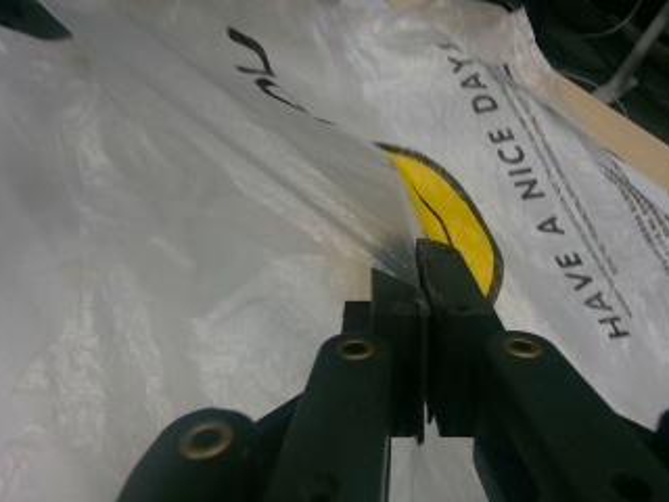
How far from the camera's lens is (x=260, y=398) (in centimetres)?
23.3

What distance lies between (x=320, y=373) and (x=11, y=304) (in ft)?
0.808

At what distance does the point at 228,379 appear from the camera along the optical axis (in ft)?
0.781

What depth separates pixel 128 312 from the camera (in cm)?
25.3

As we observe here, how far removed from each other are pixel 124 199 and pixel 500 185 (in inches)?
9.04

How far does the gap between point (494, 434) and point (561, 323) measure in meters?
0.218

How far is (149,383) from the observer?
234 millimetres

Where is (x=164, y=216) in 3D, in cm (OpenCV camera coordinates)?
(-9.9, -2.0, 27.5)

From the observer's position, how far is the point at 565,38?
1576mm

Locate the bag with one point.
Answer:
(389, 245)

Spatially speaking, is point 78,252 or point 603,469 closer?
point 603,469

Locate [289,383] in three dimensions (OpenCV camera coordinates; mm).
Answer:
(-23, 68, 237)

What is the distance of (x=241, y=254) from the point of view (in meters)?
0.269

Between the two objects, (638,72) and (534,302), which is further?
(638,72)

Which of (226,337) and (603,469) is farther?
(226,337)

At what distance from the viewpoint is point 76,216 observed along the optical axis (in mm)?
281

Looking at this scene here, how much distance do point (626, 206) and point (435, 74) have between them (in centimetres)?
14.9

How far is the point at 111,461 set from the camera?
0.215 metres
